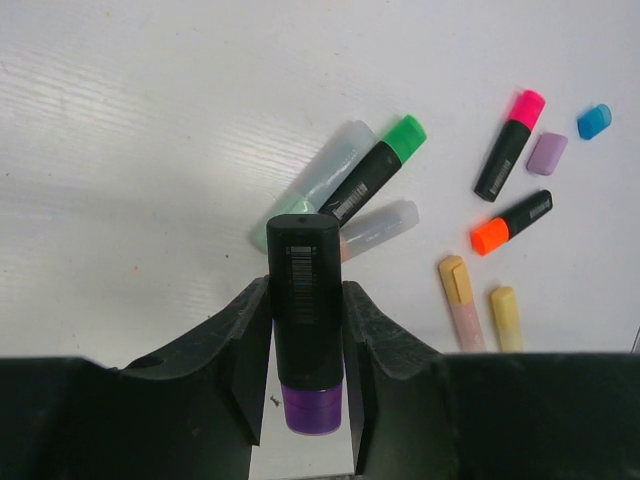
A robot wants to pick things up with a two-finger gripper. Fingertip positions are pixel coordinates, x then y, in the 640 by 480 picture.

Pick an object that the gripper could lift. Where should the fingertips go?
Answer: [[491, 127], [517, 165]]

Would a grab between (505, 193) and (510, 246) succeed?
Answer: Yes

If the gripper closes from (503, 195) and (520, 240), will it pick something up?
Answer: Yes

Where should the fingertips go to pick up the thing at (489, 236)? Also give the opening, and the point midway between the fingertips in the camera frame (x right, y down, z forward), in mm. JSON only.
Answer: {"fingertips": [[506, 197], [515, 240]], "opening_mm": 47, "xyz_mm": [184, -26, 382]}

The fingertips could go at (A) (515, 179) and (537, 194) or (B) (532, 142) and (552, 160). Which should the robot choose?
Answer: B

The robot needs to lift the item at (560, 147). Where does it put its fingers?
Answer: [[526, 134], [557, 168]]

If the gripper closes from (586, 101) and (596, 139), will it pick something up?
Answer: Yes

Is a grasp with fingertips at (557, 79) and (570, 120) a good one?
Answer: No

